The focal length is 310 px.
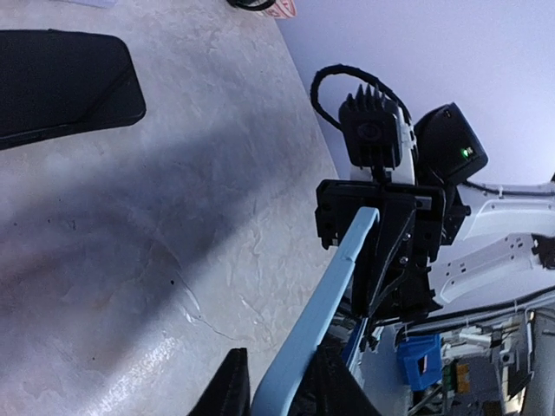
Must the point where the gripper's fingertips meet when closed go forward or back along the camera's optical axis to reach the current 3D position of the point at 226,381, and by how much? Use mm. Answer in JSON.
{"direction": "back", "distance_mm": 23}

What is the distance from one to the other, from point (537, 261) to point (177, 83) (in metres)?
0.532

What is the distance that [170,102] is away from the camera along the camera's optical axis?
246 millimetres

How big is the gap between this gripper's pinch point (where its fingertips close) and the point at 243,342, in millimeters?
173

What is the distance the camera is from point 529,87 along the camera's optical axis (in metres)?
0.463

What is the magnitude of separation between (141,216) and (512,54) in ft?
2.397

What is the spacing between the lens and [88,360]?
0.433 ft

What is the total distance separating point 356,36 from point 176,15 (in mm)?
428

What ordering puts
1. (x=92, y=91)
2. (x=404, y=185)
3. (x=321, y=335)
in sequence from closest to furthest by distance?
(x=321, y=335) < (x=92, y=91) < (x=404, y=185)

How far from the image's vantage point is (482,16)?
462 mm

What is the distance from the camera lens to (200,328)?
0.700 ft

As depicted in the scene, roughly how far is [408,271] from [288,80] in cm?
43.4

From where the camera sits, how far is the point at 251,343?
25.9 cm

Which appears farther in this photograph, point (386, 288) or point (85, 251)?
point (386, 288)

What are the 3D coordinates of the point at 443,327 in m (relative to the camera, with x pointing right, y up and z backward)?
(0.453, -0.325, -0.714)

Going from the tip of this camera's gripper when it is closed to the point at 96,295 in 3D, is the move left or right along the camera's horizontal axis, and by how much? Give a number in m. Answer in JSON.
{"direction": "left", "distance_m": 0.106}

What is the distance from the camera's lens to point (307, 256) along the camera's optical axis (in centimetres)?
40.8

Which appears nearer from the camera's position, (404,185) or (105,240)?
(105,240)

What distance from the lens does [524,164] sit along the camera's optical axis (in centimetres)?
52.1

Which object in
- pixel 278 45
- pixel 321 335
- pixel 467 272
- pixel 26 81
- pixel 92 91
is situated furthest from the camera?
pixel 278 45

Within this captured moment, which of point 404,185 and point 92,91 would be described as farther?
point 404,185

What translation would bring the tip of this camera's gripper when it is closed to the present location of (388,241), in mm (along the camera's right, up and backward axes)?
(69, 30, -92)

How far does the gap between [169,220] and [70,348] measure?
11.7 centimetres

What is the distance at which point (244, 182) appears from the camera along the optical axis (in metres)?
0.321

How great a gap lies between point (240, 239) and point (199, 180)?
69mm

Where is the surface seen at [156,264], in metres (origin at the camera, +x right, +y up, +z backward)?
(-0.083, -0.038, -0.196)

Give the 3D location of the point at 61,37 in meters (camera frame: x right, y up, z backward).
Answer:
(-0.143, 0.113, -0.144)
